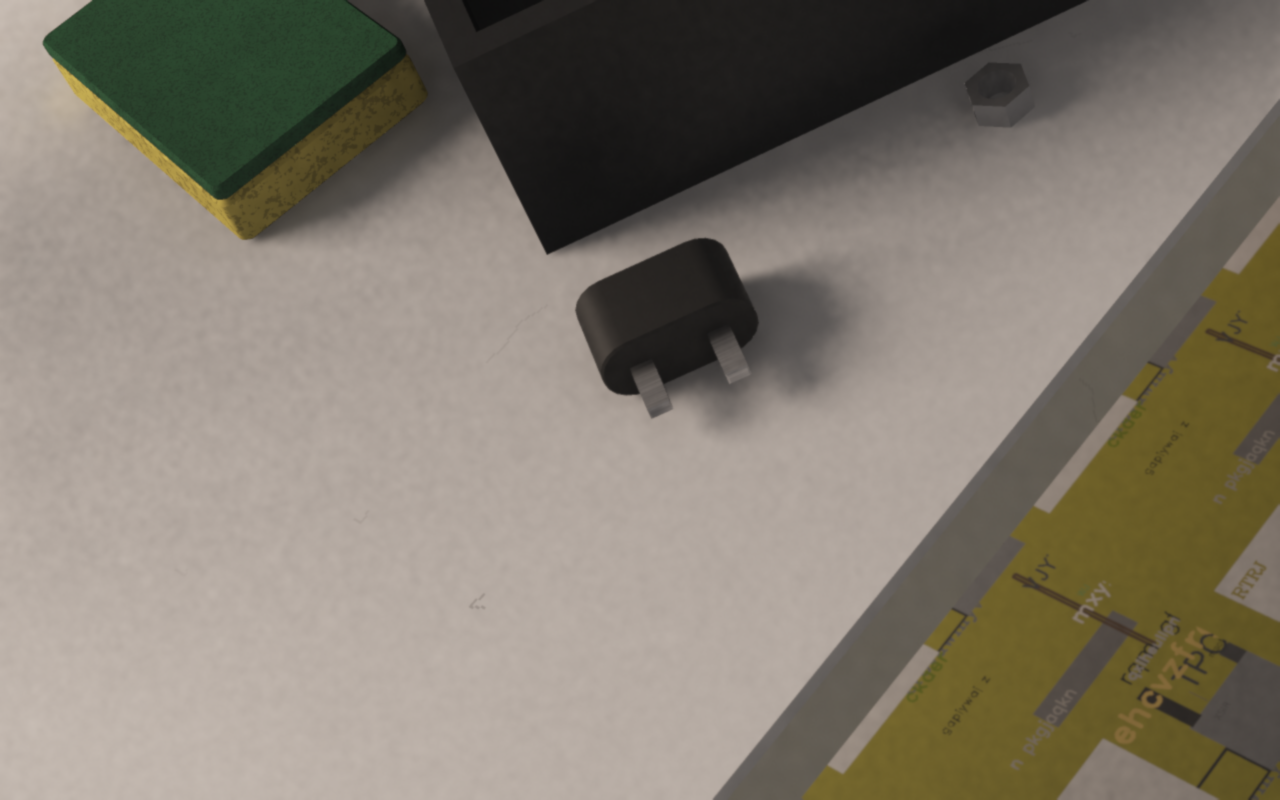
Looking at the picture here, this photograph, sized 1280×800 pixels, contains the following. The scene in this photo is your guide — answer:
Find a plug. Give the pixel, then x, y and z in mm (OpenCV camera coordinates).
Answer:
(668, 321), at (7, -20, 690)

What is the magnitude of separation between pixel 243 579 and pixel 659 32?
0.597 feet

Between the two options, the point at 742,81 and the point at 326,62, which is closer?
the point at 742,81

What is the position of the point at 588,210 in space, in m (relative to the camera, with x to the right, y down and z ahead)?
(-0.014, -0.053, 0.742)

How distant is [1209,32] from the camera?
0.724m

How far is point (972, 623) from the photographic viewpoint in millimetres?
1772

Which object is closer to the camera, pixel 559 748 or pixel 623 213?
pixel 559 748

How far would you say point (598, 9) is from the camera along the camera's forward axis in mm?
695

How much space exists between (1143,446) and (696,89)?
3.769 ft

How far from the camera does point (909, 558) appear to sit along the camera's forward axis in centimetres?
64.7

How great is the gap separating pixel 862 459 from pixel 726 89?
119 millimetres

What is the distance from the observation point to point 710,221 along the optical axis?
0.737 meters

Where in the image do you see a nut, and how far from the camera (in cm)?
(996, 84), 73.2 cm

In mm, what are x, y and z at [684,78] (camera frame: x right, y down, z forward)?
(12, -87, 720)

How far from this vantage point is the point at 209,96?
0.798 meters

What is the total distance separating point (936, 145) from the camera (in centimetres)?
72.9

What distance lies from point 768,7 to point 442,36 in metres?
0.087

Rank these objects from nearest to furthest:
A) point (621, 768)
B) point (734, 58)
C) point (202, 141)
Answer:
point (621, 768) → point (734, 58) → point (202, 141)

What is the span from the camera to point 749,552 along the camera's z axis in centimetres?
66.2
